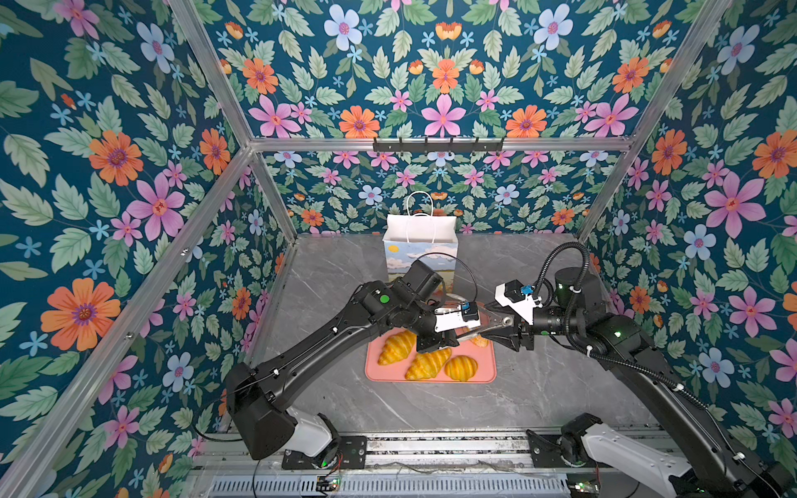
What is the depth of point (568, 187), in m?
1.10
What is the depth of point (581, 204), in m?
1.16
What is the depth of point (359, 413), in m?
0.82
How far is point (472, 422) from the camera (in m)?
0.81
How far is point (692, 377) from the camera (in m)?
0.78
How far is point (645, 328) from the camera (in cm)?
94.4
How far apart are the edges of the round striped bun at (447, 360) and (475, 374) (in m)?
0.09
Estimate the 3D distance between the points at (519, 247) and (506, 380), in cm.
53.5
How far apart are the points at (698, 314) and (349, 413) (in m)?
0.93
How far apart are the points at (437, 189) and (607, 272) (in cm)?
69.6
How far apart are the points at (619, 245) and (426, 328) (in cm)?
82.8
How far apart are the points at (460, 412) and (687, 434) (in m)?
0.51
